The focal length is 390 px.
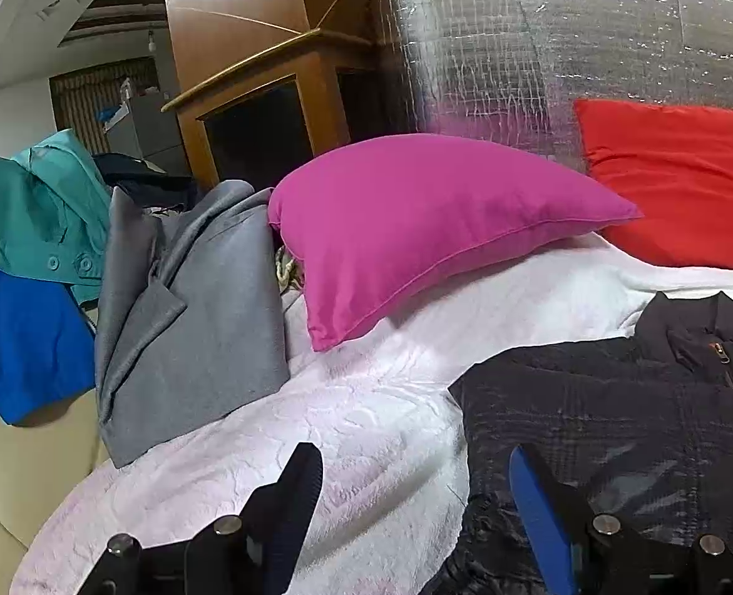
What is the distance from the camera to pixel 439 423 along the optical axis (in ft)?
1.023

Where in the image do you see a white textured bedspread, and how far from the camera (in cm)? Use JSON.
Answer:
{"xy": [389, 423], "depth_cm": 33.3}

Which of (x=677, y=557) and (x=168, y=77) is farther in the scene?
(x=168, y=77)

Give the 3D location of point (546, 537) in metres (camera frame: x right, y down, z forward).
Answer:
(0.040, 0.054, 0.068)

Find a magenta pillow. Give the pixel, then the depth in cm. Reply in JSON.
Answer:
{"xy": [426, 223], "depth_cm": 33.7}

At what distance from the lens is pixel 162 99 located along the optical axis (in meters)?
3.424

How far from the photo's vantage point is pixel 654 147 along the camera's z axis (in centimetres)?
54.5

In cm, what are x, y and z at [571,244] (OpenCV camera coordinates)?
(25.5, -7.5, 43.5)

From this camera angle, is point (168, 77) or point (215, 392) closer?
point (215, 392)

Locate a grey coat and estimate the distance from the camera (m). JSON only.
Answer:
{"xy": [194, 323], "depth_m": 0.448}

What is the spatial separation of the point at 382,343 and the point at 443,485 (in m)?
0.210

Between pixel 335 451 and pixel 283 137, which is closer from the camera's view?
pixel 335 451

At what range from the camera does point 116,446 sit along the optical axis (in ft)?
1.208

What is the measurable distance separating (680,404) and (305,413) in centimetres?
34.2

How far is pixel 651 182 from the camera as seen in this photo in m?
0.531

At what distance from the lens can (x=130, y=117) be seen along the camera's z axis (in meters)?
3.108

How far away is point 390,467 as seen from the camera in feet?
0.920

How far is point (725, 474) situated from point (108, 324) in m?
0.632

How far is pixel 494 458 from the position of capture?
214 millimetres

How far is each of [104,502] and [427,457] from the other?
14.32 inches

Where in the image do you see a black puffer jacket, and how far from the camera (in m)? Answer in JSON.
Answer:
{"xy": [695, 454], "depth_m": 0.154}
